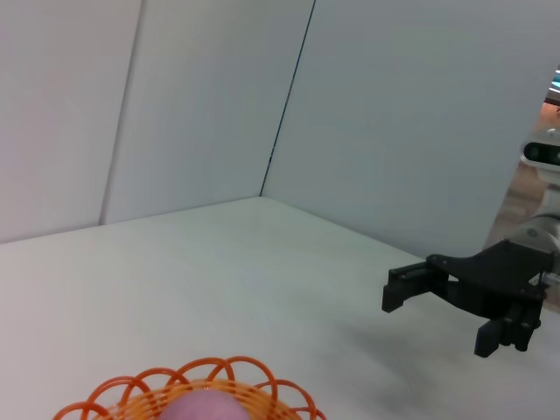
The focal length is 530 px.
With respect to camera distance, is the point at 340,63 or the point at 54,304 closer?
the point at 54,304

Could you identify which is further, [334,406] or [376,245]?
[376,245]

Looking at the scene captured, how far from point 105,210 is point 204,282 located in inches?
6.34

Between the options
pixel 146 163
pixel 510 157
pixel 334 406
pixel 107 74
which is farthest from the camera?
pixel 510 157

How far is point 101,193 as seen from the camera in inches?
23.90

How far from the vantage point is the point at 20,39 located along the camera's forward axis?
0.459 meters

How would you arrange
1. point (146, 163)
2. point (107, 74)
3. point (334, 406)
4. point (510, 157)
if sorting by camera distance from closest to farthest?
point (334, 406) → point (107, 74) → point (146, 163) → point (510, 157)

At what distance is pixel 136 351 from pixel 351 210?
57.3 centimetres

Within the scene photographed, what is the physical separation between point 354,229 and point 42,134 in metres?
0.549

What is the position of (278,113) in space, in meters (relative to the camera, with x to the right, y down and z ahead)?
(0.008, -0.172, 0.922)

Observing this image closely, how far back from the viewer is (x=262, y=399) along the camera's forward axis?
34.5cm

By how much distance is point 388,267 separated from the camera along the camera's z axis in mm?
760

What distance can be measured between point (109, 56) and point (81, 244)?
0.196m

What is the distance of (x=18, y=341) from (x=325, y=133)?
0.645 m

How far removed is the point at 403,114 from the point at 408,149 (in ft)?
0.186

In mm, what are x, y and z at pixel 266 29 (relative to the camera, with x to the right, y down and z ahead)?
(-11, -273, 799)

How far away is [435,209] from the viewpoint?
0.856 m

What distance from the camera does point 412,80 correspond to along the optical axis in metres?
0.850

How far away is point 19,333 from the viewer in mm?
386

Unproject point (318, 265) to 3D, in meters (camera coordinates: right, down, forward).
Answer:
(0.058, 0.069, 0.690)

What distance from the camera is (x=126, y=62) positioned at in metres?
0.573

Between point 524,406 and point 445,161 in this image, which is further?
point 445,161

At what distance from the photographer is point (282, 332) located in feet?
1.610
